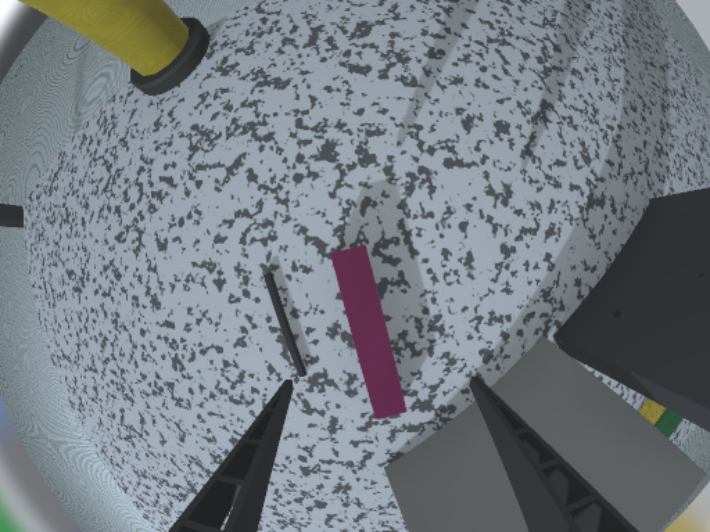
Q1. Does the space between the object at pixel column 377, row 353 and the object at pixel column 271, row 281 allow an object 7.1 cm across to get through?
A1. no

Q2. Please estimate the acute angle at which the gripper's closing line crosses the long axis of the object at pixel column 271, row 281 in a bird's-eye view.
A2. 72 deg

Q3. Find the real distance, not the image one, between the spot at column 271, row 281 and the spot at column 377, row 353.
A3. 8.5 cm

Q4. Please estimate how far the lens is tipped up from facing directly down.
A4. 4 deg

